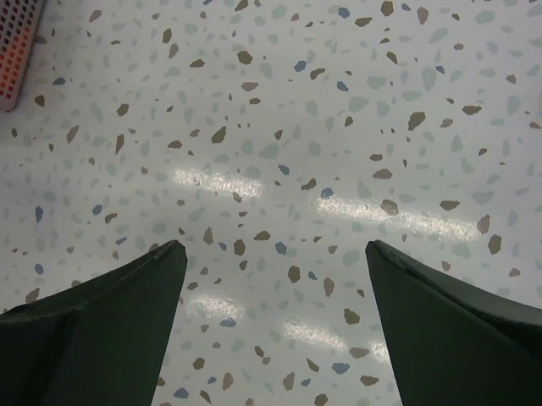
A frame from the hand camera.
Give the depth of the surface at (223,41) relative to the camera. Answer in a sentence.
That's 0.418 meters.

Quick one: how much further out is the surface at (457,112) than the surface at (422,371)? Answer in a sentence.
The surface at (457,112) is farther by 0.269 meters.

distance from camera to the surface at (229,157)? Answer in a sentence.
The depth is 0.404 meters.

